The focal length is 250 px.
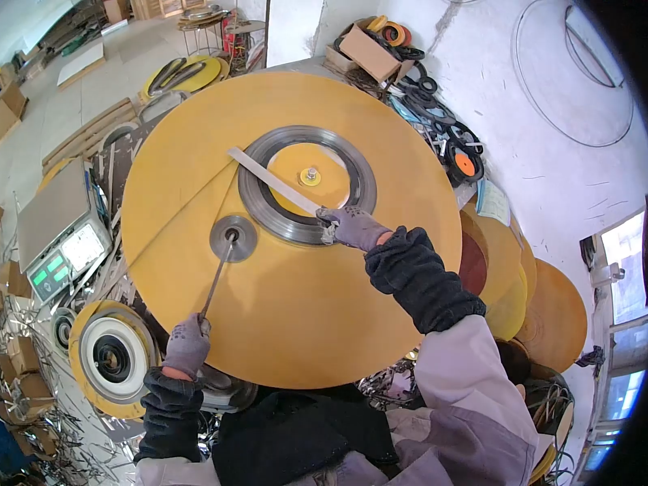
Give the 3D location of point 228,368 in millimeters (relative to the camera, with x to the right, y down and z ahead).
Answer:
(-218, 300, 506)

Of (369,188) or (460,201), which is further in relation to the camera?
(460,201)

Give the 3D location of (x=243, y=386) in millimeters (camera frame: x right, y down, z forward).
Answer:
(-168, 320, 465)

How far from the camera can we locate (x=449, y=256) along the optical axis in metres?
0.651

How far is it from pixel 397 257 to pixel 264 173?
36.3cm

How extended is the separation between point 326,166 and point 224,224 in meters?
0.297

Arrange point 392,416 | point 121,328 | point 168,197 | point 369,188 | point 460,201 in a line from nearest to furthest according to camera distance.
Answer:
point 392,416 → point 121,328 → point 168,197 → point 369,188 → point 460,201

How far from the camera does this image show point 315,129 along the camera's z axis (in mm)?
609

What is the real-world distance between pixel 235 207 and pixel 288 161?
0.607ft

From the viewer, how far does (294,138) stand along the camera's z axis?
24.80 inches

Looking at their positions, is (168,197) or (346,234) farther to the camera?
(168,197)

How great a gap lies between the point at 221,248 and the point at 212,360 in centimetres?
27.8

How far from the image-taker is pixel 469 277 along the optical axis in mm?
1203

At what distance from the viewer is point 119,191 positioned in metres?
0.537

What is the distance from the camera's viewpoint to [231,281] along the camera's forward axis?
50.0 cm

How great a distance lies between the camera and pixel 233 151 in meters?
0.579

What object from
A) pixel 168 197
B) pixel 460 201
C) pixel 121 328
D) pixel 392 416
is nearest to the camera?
pixel 392 416

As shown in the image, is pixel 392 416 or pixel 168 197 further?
pixel 168 197

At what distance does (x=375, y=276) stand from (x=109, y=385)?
0.626 meters

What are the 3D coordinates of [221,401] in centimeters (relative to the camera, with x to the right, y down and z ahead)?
(-21.8, 36.3, 44.7)

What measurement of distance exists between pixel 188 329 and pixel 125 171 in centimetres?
56.8

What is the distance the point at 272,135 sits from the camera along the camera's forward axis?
0.597m

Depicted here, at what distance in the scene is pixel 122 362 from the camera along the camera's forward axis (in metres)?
0.371
